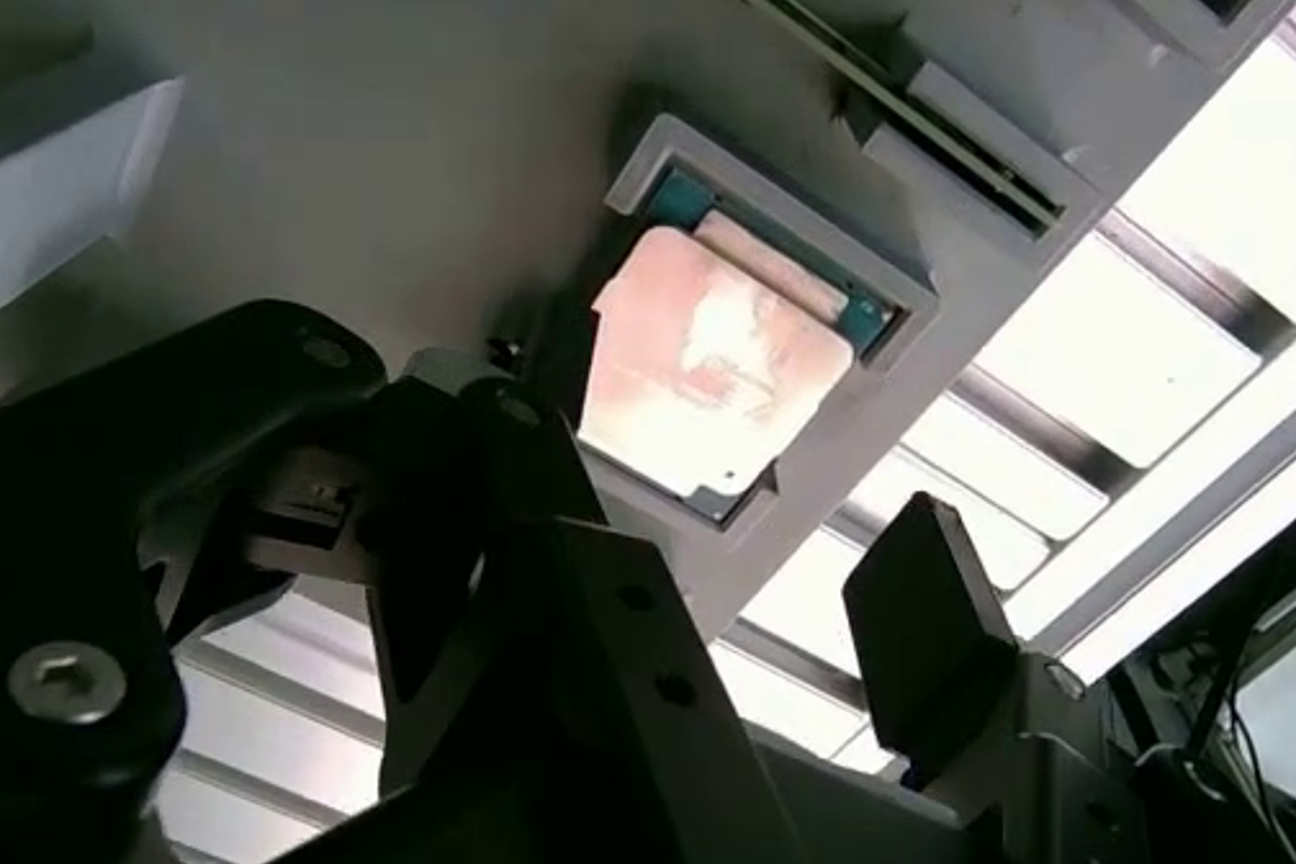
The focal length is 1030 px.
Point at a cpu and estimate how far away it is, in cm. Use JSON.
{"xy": [713, 356], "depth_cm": 17.5}
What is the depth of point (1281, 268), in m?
0.187
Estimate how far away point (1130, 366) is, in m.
0.199
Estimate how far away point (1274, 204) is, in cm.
18.0
